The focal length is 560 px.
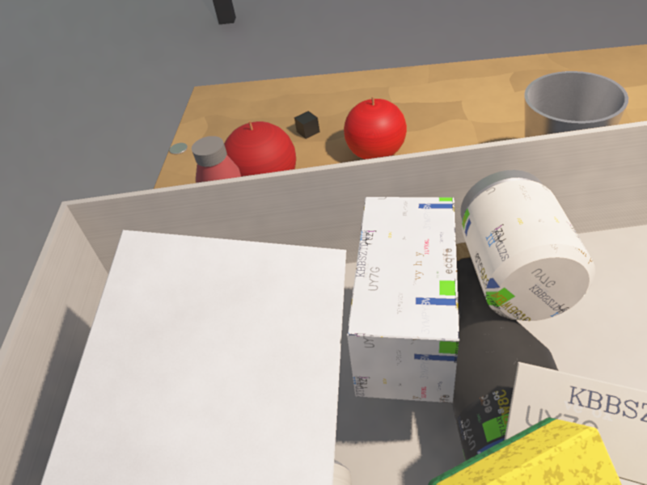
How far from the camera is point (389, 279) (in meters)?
0.36

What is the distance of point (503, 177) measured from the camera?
0.42 metres

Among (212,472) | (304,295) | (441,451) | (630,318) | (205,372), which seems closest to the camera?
(212,472)

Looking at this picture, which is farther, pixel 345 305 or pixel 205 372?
pixel 345 305

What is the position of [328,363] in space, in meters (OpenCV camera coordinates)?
(0.003, 0.072, 0.336)

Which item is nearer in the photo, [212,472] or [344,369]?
[212,472]

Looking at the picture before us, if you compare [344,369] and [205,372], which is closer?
[205,372]

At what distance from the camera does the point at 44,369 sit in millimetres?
412

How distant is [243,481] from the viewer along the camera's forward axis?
11.71 inches

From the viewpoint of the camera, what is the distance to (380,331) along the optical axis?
1.101 ft

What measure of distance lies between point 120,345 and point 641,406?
11.29 inches

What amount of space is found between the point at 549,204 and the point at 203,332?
0.825 ft

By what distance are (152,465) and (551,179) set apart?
0.39 metres

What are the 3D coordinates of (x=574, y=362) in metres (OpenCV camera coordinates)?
(0.197, 0.094, 0.443)

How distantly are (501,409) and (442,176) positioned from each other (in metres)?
0.21

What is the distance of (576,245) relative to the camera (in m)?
0.36

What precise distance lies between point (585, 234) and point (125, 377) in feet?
1.41

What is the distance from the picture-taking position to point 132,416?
0.31 meters

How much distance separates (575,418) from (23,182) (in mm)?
2538

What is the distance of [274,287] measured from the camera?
36.2 centimetres

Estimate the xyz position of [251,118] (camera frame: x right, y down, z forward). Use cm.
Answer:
(-9.7, -16.8, 76.0)

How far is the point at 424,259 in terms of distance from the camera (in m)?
0.37

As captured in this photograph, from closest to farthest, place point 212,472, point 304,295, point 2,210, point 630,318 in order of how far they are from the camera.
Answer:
point 212,472, point 304,295, point 630,318, point 2,210
